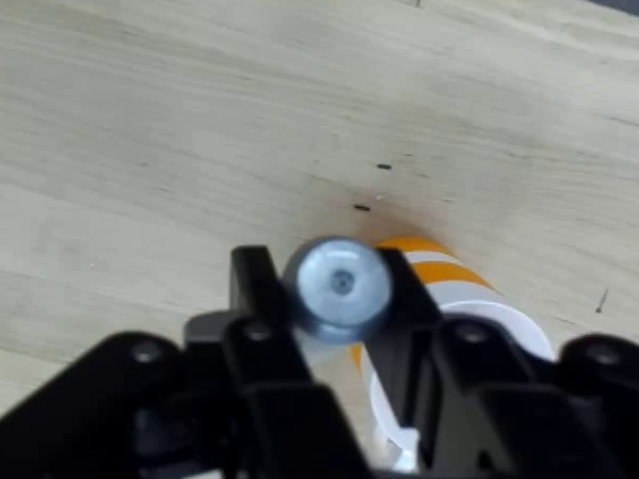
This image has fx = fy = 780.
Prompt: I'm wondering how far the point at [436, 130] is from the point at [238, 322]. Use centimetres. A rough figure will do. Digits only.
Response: 26

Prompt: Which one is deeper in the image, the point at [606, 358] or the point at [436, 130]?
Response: point at [436, 130]

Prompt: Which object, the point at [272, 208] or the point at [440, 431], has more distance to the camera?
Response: point at [272, 208]

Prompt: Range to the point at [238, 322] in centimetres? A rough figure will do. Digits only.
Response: 13

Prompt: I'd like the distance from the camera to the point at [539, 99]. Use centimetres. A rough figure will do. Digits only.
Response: 38

